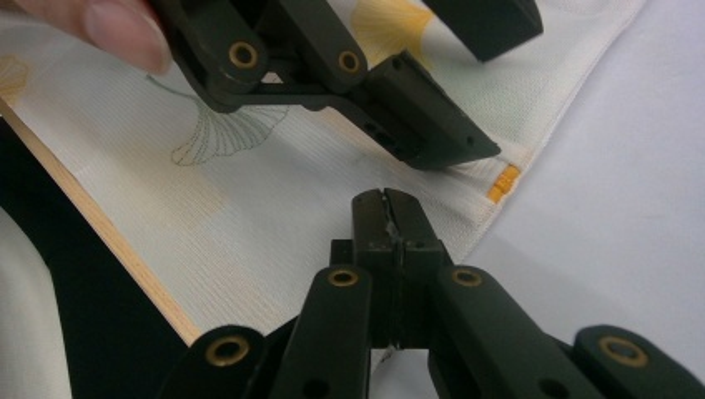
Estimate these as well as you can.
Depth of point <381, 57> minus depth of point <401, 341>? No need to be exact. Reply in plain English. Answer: Looks like 73 millimeters.
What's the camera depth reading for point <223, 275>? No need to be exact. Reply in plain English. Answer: Looks like 120 millimeters.
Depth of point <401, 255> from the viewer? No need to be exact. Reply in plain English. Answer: About 63 millimeters.
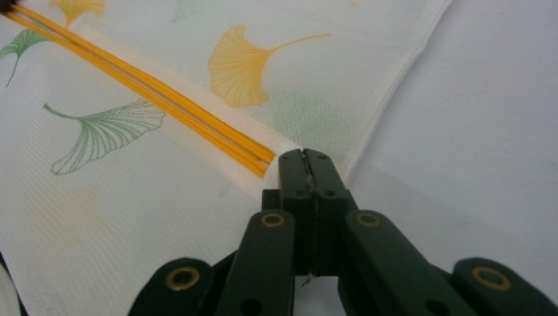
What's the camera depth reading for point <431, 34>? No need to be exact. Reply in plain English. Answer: Looks like 126 millimeters.
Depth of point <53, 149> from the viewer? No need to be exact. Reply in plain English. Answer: About 149 millimeters.
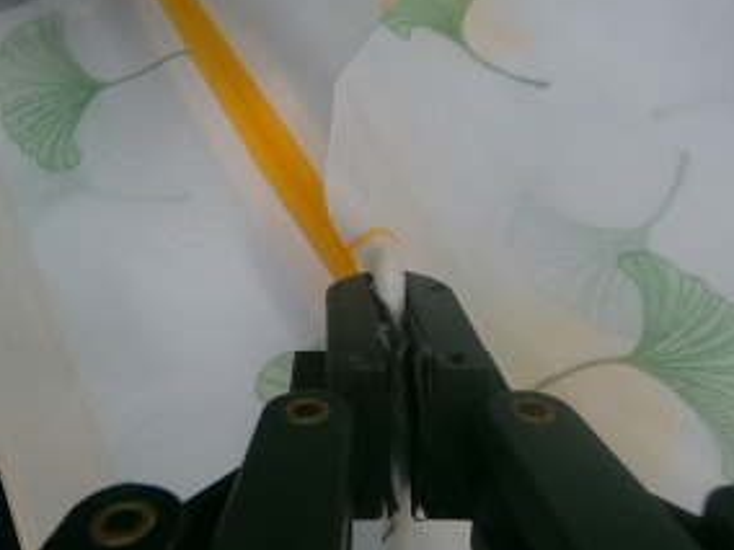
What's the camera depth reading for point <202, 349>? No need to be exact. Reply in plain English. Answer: Looks like 134 millimeters.
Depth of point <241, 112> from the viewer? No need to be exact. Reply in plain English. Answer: About 165 millimeters.
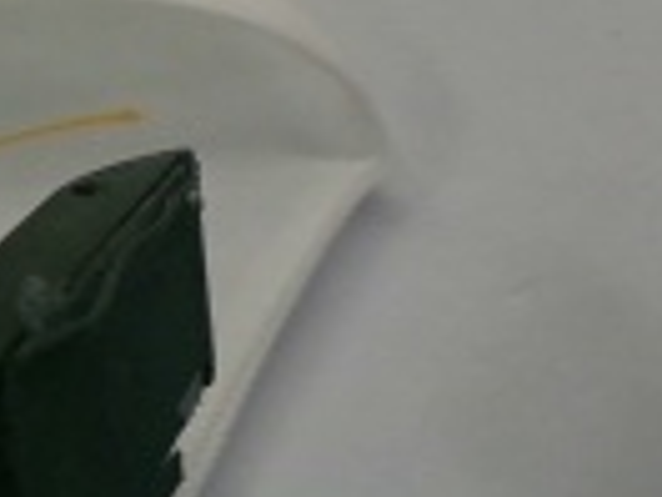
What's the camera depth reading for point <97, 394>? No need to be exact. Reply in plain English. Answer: Looks like 80 millimeters.
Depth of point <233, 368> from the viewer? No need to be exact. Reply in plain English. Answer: About 144 millimeters.
